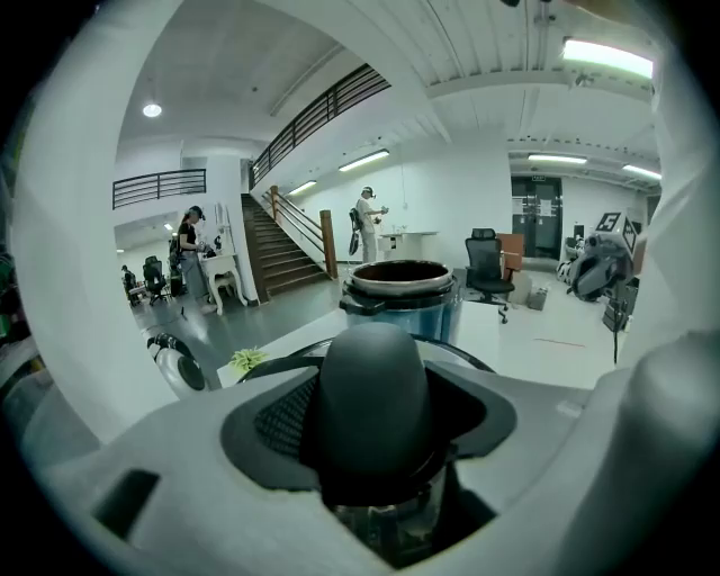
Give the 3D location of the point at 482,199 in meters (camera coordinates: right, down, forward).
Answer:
(1.983, -1.470, 2.391)

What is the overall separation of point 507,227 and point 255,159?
7.600 metres

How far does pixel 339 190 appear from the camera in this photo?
4.082 meters

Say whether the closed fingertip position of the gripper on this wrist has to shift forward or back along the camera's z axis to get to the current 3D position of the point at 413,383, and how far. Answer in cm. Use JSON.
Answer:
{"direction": "back", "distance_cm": 2.6}

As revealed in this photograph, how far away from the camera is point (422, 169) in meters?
2.796

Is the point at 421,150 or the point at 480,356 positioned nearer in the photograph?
the point at 480,356

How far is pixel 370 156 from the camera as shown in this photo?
8.870 ft

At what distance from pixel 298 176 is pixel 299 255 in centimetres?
238.4

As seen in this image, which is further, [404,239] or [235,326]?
[404,239]

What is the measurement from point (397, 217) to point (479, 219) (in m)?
1.609

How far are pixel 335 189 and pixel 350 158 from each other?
990 millimetres

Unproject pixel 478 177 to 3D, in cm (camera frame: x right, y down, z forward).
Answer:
(191.9, -184.9, 228.9)

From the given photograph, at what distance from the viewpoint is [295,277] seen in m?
2.872

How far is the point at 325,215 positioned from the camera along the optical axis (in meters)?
2.865

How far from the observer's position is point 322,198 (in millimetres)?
4491

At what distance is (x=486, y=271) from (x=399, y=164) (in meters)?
2.648

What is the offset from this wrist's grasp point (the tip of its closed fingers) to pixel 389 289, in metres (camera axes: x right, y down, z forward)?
(0.030, -0.047, 0.154)

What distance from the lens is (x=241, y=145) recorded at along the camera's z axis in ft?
13.520

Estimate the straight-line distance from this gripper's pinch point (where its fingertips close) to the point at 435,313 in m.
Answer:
0.181

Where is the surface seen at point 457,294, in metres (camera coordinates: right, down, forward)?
(0.159, 0.015, 0.276)

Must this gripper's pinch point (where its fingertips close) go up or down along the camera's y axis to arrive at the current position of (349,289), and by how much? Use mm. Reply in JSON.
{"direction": "up", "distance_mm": 46}

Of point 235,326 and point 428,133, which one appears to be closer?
point 235,326

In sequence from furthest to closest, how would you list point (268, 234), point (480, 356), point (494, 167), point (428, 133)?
1. point (268, 234)
2. point (428, 133)
3. point (494, 167)
4. point (480, 356)

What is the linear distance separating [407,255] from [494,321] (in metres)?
3.107

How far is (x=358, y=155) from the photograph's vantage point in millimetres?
3249

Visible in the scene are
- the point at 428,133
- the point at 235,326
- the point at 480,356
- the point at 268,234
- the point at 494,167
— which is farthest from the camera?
the point at 268,234

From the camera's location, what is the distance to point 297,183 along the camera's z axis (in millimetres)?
4380
